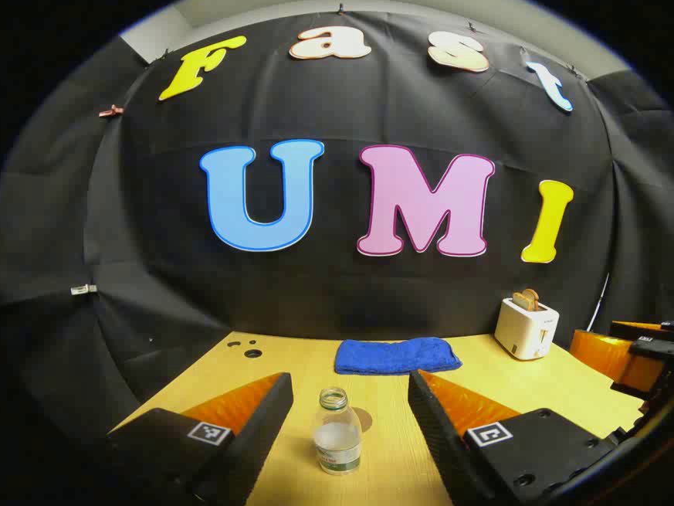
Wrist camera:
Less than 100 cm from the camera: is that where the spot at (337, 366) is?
yes
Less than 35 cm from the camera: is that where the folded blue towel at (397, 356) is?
no
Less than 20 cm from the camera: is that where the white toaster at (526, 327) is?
no
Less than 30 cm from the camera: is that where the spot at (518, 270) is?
no
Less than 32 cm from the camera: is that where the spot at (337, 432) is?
yes
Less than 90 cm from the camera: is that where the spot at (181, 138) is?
yes
